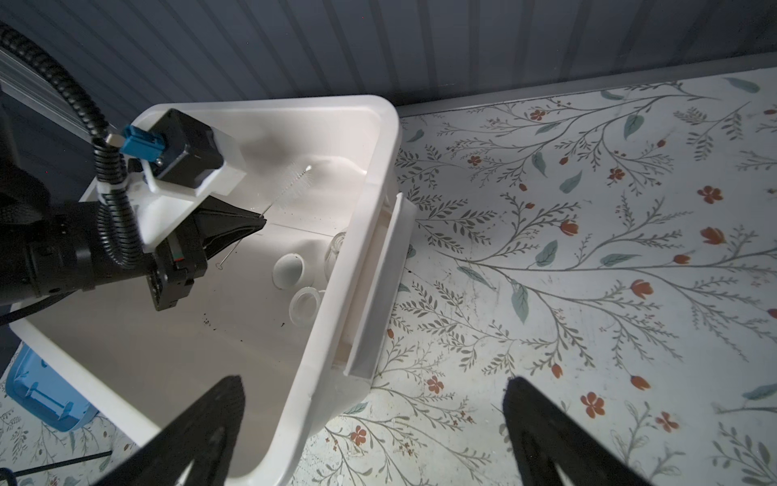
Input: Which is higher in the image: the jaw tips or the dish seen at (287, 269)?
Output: the dish seen at (287, 269)
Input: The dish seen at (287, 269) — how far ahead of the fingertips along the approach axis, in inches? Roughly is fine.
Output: approximately 9 in
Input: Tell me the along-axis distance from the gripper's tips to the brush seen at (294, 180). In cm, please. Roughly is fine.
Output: approximately 24 cm
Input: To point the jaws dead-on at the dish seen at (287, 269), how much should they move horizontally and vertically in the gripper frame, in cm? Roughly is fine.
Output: left 10 cm, down 9 cm
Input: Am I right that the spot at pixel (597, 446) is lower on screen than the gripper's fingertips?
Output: yes
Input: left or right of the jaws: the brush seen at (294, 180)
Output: left
